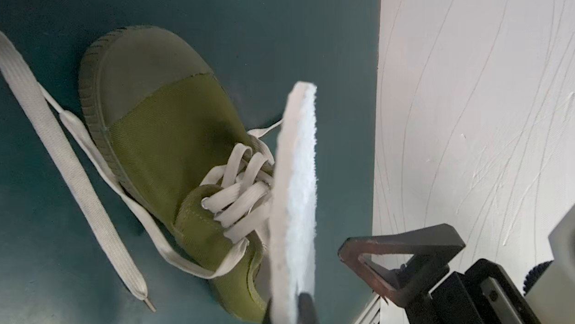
<question>Find the distance between the shoe at (184, 157) and the camera. Give it in mm. No need to be exact.</question>
<answer>roughly 206 mm</answer>
<question>Looking at this picture, how long is the shoe at (184, 157), in mm? No need to be exact.</question>
<answer>roughly 182 mm</answer>
<question>For the shoe at (184, 157), is its width over 200 mm? Return a boolean.</question>
<answer>false</answer>
